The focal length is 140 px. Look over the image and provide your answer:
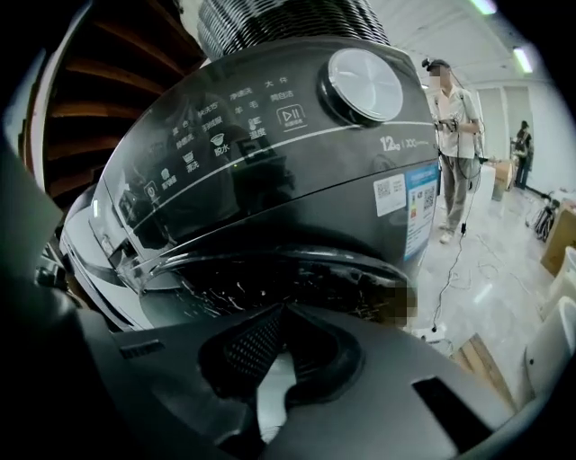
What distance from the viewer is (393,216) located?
0.370 feet

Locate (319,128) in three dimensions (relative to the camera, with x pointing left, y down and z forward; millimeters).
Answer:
(-22, -75, 81)

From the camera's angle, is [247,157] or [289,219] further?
[289,219]

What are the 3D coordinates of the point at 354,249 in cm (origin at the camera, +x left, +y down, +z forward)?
(-6.4, 1.5, 12.3)

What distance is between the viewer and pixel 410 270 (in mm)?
151

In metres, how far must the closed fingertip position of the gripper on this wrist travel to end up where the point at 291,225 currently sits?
0.061

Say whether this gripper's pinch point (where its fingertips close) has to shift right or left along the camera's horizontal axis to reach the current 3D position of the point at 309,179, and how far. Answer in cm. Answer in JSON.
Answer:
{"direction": "right", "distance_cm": 2.2}

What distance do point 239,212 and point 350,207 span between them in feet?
0.299

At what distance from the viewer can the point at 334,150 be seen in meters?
0.087

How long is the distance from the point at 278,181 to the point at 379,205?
0.090m

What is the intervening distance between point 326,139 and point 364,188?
0.161ft

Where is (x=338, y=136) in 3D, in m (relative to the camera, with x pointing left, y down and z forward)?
(-0.037, -0.072, 0.083)

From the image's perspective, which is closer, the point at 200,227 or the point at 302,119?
the point at 302,119

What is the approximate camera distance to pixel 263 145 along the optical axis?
0.084m

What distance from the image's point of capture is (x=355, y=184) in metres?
0.099

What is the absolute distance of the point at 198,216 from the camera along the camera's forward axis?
0.339 ft

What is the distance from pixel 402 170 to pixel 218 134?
0.155 m

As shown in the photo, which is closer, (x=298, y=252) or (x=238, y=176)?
(x=238, y=176)

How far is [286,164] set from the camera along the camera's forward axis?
0.091 m

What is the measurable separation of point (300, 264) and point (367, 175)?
9.4cm

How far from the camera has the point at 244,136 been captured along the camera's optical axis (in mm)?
81

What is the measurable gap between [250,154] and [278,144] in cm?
2.1

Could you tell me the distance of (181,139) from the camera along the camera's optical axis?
76 millimetres

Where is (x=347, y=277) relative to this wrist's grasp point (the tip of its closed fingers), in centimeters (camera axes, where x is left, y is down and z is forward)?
(-6.3, -1.2, 1.3)
